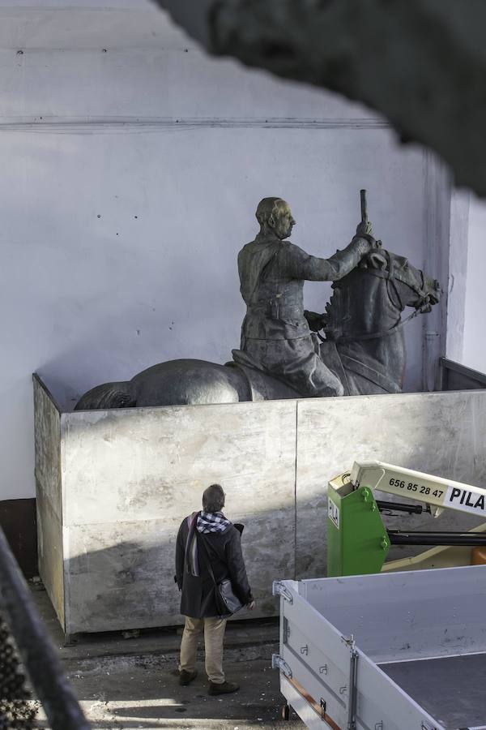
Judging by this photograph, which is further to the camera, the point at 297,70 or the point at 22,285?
the point at 22,285

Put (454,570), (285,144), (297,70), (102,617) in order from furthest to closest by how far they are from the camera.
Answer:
1. (285,144)
2. (102,617)
3. (454,570)
4. (297,70)

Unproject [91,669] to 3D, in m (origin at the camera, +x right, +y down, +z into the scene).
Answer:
(-0.97, 1.95, 12.79)

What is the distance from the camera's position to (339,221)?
17.4 meters

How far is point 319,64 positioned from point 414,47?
0.10 m

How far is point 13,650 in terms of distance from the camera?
300 cm

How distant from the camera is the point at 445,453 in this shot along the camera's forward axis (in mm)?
14516

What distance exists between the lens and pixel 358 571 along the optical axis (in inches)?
486

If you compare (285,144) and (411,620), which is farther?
(285,144)

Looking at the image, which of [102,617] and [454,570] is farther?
[102,617]

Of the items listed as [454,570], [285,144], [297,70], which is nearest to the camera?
[297,70]

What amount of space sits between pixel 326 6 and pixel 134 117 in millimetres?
14861

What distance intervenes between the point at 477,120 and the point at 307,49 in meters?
0.13

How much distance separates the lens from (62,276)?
15820 millimetres

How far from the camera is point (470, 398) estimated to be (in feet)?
47.6

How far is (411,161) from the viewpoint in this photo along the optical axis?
17.7 metres

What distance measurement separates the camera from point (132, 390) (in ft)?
45.4

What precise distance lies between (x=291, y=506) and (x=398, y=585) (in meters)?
3.24

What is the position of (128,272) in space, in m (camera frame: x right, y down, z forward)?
(-0.93, -0.75, 16.25)

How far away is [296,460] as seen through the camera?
13883 mm

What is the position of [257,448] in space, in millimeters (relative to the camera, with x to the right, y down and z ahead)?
(97, 573, 13656)

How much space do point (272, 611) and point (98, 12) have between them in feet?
14.3

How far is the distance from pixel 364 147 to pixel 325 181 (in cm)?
50
